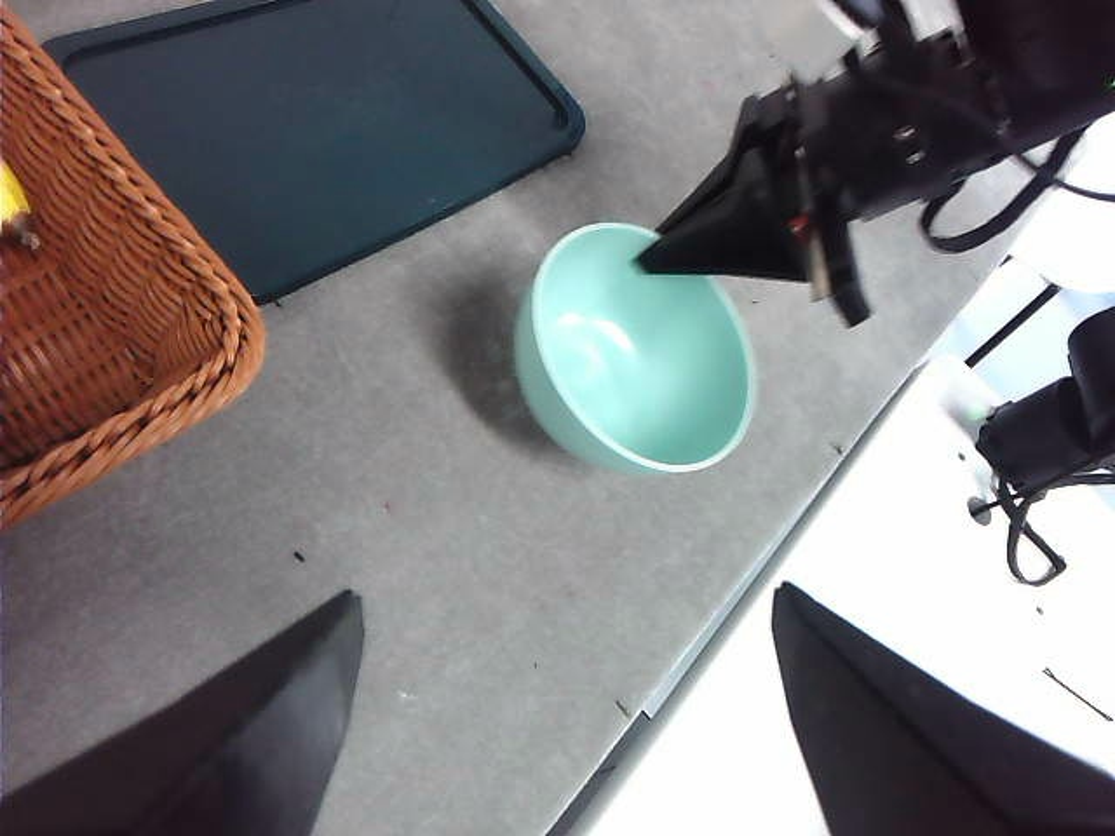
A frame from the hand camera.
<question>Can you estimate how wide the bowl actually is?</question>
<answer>About 11.9 cm.</answer>
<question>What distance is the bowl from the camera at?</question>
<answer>I'd estimate 42.4 cm.</answer>
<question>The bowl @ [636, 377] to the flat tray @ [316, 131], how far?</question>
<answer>The distance is about 21.4 cm.</answer>
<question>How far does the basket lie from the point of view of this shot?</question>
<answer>It's about 32.8 cm away.</answer>
